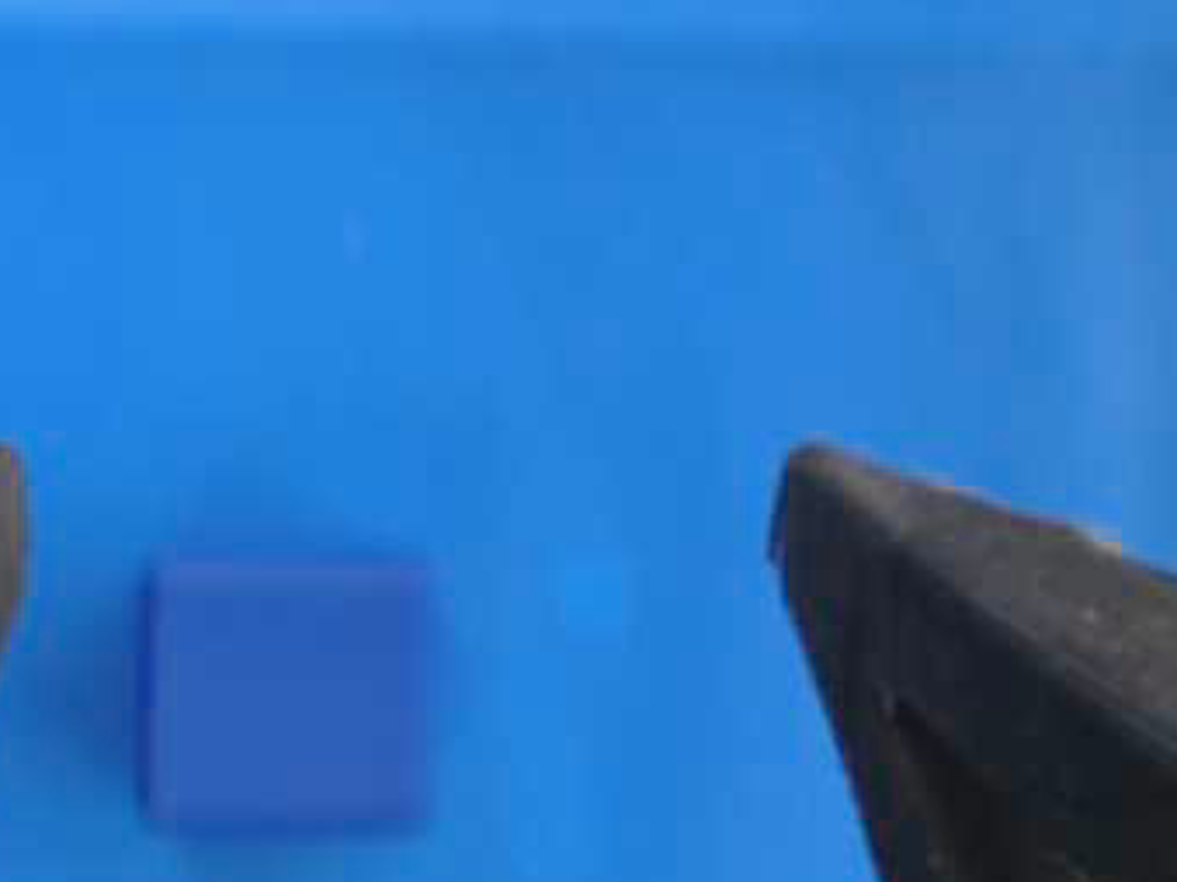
Prompt: How broad is the blue block? (Unit: cm) Roughly is fine. Number only.
Response: 4

Prompt: Which one is more distant from the lens: the tabletop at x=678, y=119 or the blue block?
Response: tabletop

